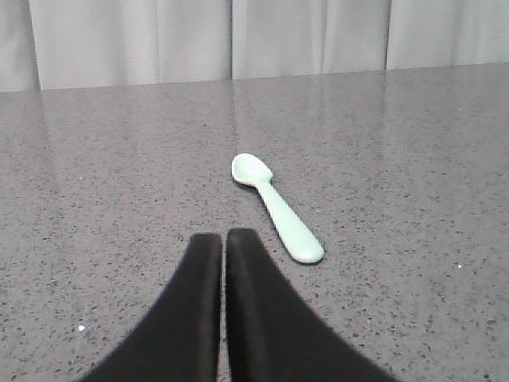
Input: Could you tell me how far to the left or right the small pale spoon near (250, 172) is from the fingers?
[A] right 3.1 cm [B] left 3.1 cm
Output: A
Input: Estimate how far from the lens the small pale spoon near (250, 172) is.
[A] 198.5 cm [B] 95.7 cm [C] 46.2 cm
Output: C
